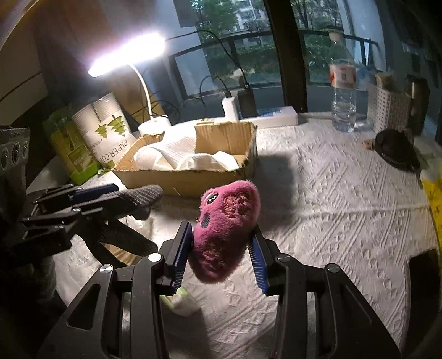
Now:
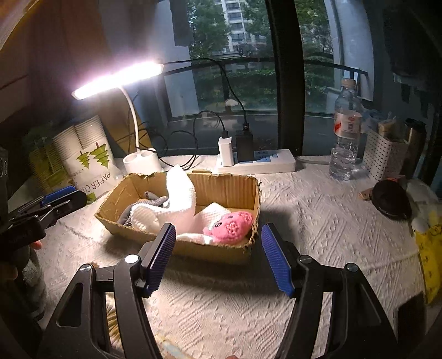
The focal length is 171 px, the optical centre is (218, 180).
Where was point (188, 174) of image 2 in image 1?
[194, 127]
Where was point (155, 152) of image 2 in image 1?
[167, 117]
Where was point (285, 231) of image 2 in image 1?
[284, 171]
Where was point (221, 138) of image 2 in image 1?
[225, 98]
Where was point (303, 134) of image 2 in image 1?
[306, 93]
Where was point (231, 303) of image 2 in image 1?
hidden
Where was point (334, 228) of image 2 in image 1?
[335, 170]
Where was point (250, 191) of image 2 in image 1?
[249, 135]
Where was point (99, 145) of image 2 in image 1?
[116, 117]
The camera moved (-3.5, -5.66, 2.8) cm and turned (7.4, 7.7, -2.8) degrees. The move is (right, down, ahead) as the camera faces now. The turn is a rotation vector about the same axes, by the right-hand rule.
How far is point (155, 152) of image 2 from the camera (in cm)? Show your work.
In image 1: (167, 117)
Lens distortion: too large to triangulate
Depth by eye ~ 40.5 cm
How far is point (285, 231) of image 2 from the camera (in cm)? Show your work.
In image 1: (284, 171)
Lens distortion: too large to triangulate
Depth by eye ~ 24.6 cm
